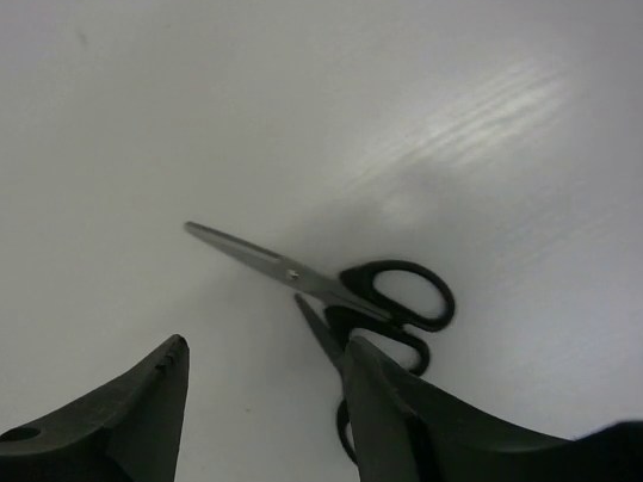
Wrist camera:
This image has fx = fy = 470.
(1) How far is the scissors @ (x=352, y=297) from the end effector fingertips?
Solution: About 113mm
